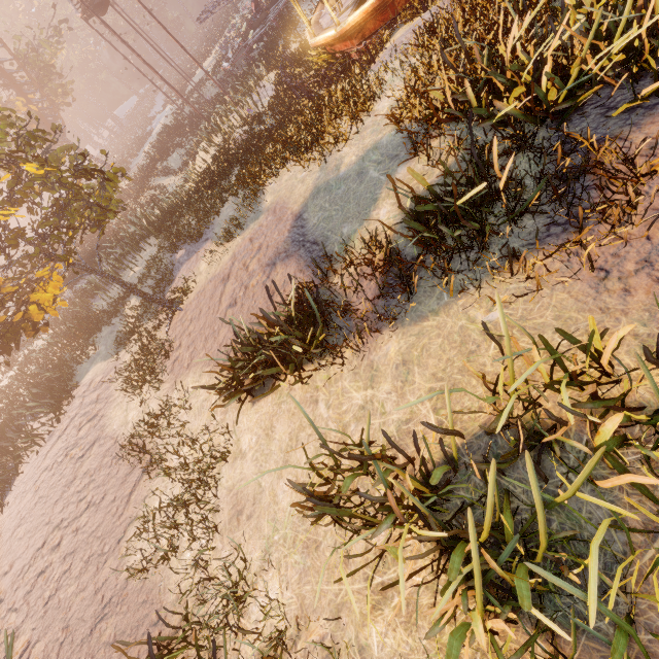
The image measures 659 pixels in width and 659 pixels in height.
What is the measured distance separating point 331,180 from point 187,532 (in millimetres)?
7746

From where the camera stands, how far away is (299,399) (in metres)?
5.61

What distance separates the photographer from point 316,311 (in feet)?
17.7

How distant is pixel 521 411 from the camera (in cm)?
346

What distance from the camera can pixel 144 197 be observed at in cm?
2570

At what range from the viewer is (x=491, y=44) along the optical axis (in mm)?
6164

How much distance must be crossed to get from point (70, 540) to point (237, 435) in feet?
15.3

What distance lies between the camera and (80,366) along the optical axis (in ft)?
40.9

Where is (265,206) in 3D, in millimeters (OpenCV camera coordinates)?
(-1923, -3676, 9844)

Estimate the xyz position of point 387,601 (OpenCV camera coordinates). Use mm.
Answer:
(609, 2853, 3451)

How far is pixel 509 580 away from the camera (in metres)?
2.55

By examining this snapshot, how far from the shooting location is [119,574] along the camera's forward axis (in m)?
5.86

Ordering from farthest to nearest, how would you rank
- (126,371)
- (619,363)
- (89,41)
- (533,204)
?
(89,41)
(126,371)
(533,204)
(619,363)

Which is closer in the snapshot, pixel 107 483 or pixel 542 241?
pixel 542 241

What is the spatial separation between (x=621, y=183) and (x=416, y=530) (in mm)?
4205

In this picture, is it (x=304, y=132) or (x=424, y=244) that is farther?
(x=304, y=132)

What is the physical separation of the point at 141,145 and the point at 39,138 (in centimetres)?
4963

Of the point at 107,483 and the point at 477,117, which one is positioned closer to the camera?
the point at 477,117

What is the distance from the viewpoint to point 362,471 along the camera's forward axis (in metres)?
4.16

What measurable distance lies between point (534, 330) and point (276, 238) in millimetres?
6529

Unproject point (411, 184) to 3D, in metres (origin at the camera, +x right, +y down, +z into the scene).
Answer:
(1.51, -2.66, 6.06)

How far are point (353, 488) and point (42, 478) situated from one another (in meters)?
9.87

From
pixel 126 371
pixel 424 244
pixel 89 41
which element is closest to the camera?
pixel 424 244
